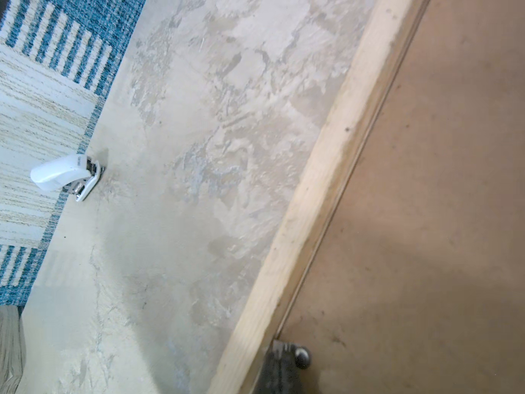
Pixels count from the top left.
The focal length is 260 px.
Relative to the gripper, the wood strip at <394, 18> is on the right.
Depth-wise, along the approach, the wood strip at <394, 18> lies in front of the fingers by 0.066 m.
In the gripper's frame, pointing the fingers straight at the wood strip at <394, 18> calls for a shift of 0.049 m right and 0.111 m up.
